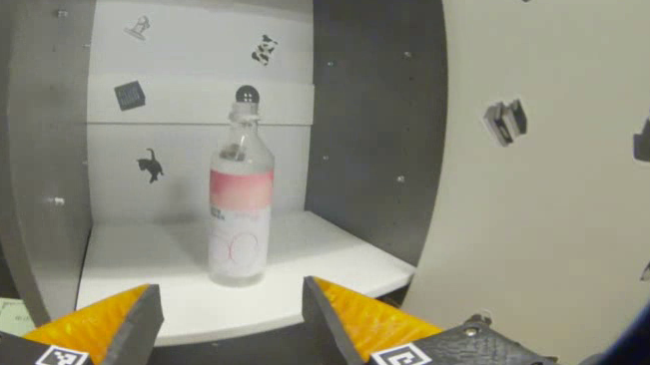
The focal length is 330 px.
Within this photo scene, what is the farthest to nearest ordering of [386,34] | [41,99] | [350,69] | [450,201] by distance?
[350,69] > [386,34] > [450,201] > [41,99]

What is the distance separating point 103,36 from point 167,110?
0.527ft

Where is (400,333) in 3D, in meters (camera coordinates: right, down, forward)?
(0.034, 0.067, 0.111)

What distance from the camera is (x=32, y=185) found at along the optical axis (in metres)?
0.130

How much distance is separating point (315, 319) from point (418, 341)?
0.187 ft

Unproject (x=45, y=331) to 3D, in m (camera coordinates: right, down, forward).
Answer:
(-0.095, 0.074, 0.074)

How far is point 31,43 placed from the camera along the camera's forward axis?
104mm

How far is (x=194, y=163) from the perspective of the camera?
0.453 meters

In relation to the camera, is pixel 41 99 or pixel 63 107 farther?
pixel 63 107

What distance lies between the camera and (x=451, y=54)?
307mm

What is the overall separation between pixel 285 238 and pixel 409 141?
0.228 metres

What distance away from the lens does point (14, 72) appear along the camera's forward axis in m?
0.089

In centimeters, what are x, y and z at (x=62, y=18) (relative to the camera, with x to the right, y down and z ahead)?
(-19.8, -14.2, 15.3)

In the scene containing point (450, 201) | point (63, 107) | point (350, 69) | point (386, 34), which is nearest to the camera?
point (63, 107)

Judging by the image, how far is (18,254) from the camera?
10.7 cm

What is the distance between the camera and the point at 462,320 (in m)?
0.308

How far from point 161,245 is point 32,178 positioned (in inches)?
10.16

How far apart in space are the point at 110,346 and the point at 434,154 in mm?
353

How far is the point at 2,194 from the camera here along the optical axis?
9.6 centimetres

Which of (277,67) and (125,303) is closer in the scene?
(125,303)

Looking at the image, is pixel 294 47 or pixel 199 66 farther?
pixel 294 47

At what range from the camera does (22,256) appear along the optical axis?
109 millimetres

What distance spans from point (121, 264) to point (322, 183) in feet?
1.145
